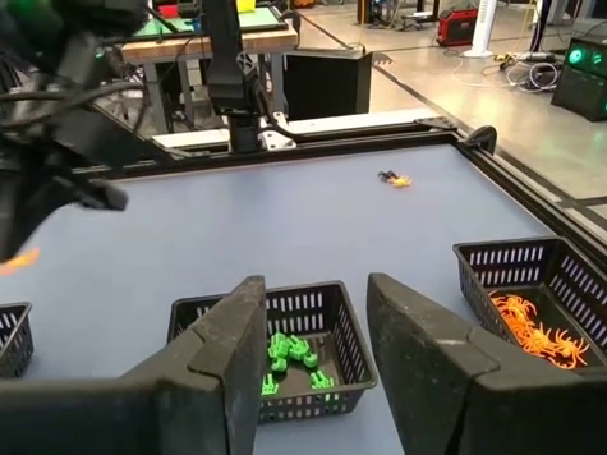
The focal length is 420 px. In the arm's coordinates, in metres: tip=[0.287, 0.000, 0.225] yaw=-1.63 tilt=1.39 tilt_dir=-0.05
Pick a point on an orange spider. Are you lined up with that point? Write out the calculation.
Orange spider: pixel (570, 349)
Going straight down, the gripper lands: below the image
Gap right in the image ≈ 0.226 m
Gap up in the image ≈ 0.162 m
Image right, in the arm's axes = (cos(yaw), sin(yaw)) = (cos(-1.63), sin(-1.63)) = (-0.059, -0.998)
Image up, in the arm's axes = (-sin(yaw), cos(yaw)) = (0.998, -0.059)
Move = gap right × image right + gap up × image up = 0.226 × (-0.059, -0.998) + 0.162 × (0.998, -0.059) = (0.148, -0.235) m
Goal = tip + move = (0.287, 0.000) + (0.148, -0.235) = (0.435, -0.235) m
Length of the move = √(0.148² + (-0.235)²) = 0.278 m
Lined up (within 0.02 m)? 0.278 ≥ 0.02, so no
